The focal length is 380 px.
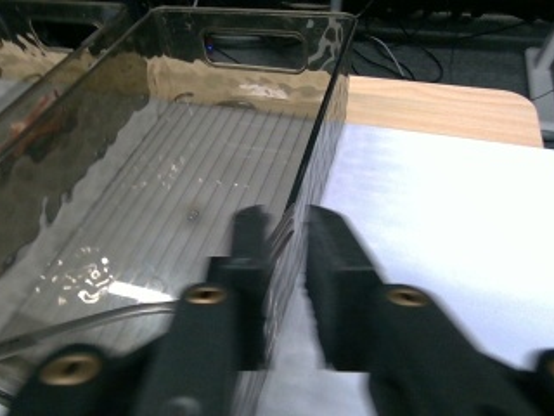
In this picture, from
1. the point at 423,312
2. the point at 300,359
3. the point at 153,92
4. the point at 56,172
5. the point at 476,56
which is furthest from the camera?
the point at 476,56

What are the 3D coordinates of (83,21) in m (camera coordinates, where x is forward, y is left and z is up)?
(0.302, 0.162, 0.157)

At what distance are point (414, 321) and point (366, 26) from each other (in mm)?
1890

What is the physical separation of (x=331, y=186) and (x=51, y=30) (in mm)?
289

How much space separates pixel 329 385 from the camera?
17.8 cm

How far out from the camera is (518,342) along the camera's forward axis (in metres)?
0.190

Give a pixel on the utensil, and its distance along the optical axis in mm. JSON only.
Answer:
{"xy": [56, 335], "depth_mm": 195}

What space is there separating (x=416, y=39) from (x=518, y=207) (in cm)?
165.9

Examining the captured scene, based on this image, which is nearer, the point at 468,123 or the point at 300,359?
the point at 300,359

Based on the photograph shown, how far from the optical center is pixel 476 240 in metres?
0.228

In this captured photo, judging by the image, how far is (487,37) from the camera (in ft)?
5.365

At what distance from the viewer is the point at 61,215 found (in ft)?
0.748

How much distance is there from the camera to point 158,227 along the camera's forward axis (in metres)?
0.239

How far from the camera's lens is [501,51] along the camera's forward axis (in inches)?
62.03

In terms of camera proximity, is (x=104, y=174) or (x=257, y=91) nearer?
(x=104, y=174)

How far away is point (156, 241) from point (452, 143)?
218mm

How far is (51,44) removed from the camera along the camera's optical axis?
0.333 metres

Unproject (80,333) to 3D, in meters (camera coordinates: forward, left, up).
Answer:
(0.196, 0.107, -0.068)
